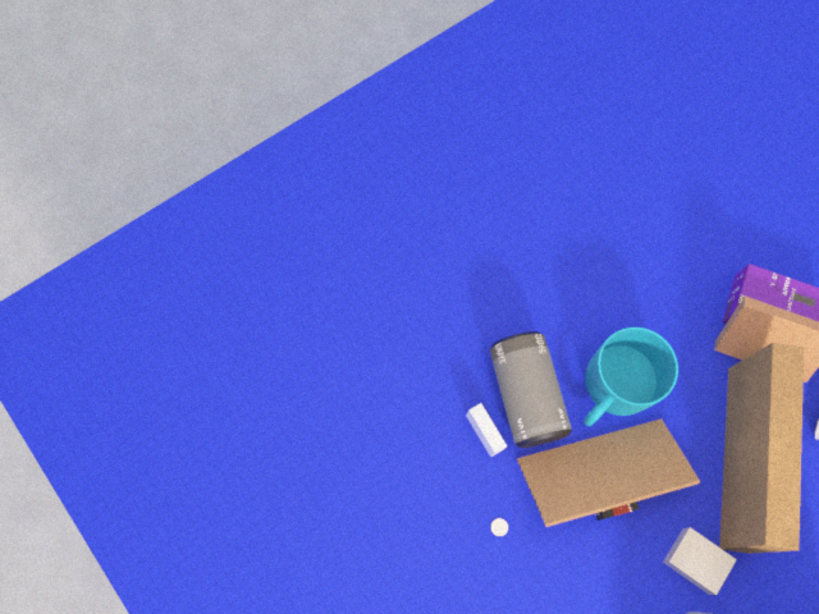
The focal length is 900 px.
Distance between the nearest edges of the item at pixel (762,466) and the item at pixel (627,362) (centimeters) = 8.3 centimetres
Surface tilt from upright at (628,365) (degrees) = 90°
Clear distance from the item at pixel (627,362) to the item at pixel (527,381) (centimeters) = 1.7 centimetres
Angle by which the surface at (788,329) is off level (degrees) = 59°
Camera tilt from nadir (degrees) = 17°
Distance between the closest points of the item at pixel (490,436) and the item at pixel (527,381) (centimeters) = 1.1 centimetres
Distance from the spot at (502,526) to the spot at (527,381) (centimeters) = 16.8 centimetres
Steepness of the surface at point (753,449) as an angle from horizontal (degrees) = 90°
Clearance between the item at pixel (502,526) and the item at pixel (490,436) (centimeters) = 7.0 centimetres
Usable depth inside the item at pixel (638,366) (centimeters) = 6.8 centimetres
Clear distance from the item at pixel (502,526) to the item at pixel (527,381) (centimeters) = 8.3 centimetres
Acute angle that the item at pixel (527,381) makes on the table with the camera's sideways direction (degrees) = 77°
